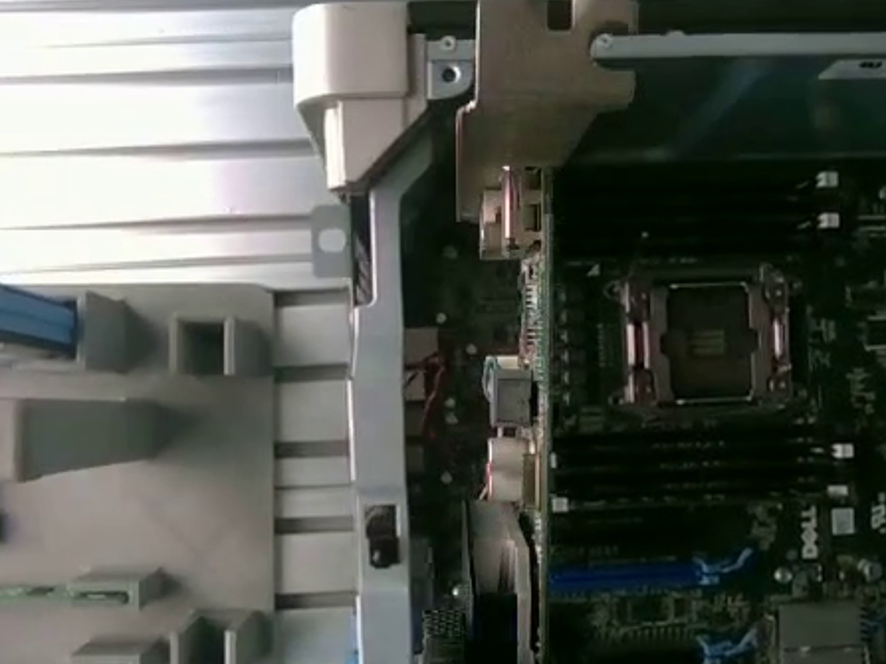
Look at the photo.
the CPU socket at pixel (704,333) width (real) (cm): 8.4
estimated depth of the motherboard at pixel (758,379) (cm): 39.3
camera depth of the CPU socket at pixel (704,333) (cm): 39.5
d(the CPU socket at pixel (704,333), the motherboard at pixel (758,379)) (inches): 1.4
